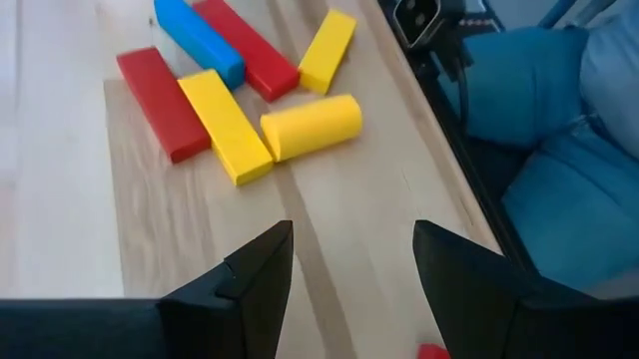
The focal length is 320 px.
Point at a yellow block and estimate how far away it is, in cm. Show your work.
Pixel: (238, 146)
Edge pixels: (208, 134), (244, 113)
Span in pixels = √((244 - 208)² + (134 - 113)²) = 42 px
Physical span ≈ 2.5 cm
Distance = focal length · physical span / span in pixels = 320 · 2.5 / 42 = 19.0 cm
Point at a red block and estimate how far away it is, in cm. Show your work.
Pixel: (172, 118)
Edge pixels: (145, 112), (181, 92)
Span in pixels = √((181 - 145)² + (112 - 92)²) = 41 px
Physical span ≈ 2.4 cm
Distance = focal length · physical span / span in pixels = 320 · 2.4 / 41 = 18.7 cm
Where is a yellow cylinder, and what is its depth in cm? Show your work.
Pixel: (303, 129)
Edge pixels: (265, 139), (361, 114)
Span in pixels = √((361 - 265)² + (139 - 114)²) = 99 px
Physical span ≈ 6.3 cm
Distance = focal length · physical span / span in pixels = 320 · 6.3 / 99 = 20.4 cm
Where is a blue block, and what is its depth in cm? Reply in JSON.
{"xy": [183, 24], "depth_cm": 20.9}
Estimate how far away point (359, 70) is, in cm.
26.1
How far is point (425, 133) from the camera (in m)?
0.252
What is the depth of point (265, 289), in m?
0.072
